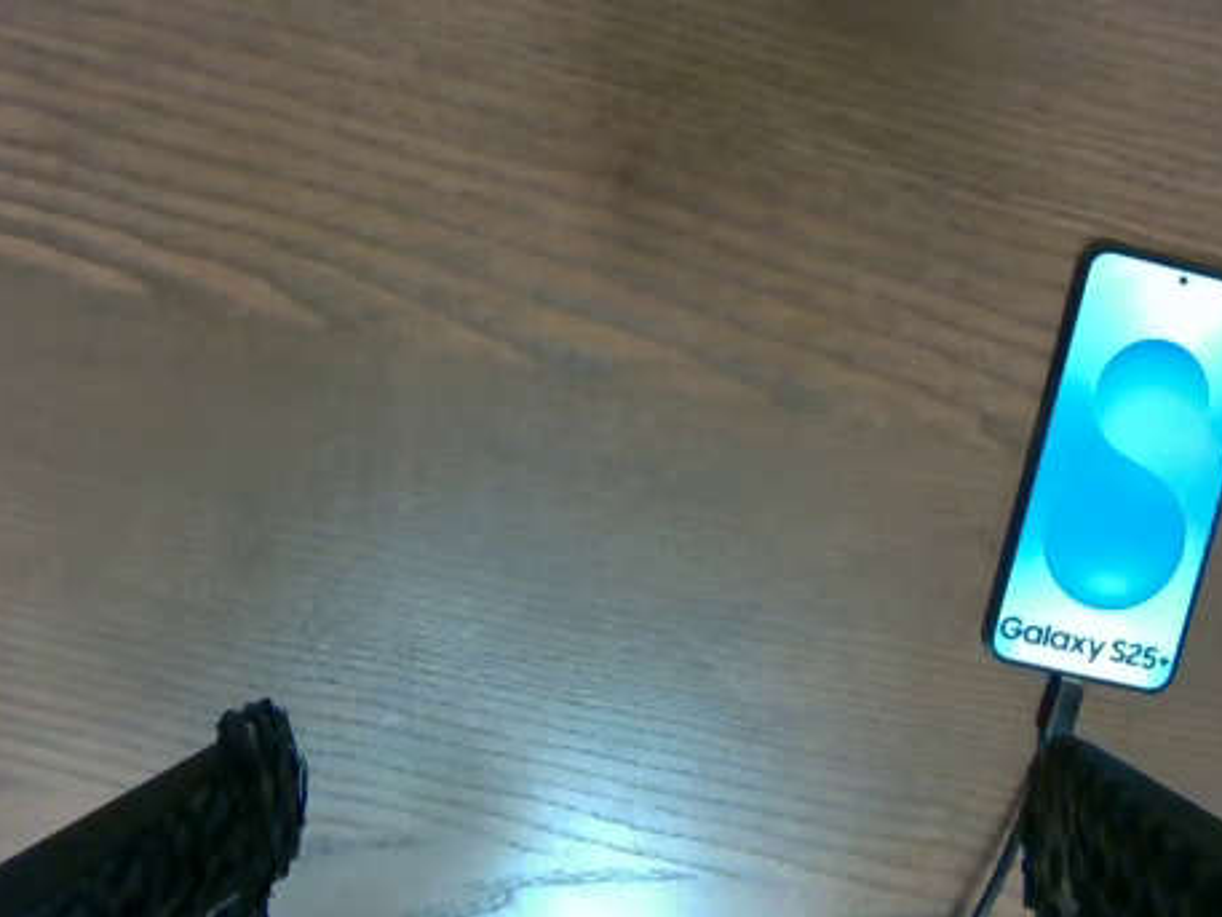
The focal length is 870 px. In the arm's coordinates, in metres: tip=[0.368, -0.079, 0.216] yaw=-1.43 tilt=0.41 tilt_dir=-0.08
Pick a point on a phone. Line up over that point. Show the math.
Phone: pixel (1169, 319)
Where the gripper would land: (601, 540)
Gap right in the image ≈ 0.207 m
Gap up in the image ≈ 0.082 m
Image right, in the arm's axes = (cos(yaw), sin(yaw)) = (cos(-1.43), sin(-1.43)) = (0.140, -0.990)
Image up, in the arm's axes = (-sin(yaw), cos(yaw)) = (0.990, 0.140)
Move = gap right × image right + gap up × image up = 0.207 × (0.140, -0.990) + 0.082 × (0.990, 0.140) = (0.110, -0.193) m
Target = tip + move = (0.368, -0.079) + (0.110, -0.193) = (0.478, -0.272) m
Distance to move = √(0.110² + (-0.193)²) = 0.222 m
Lined up before moving (within 0.02 m)? 0.222 ≥ 0.02, so no
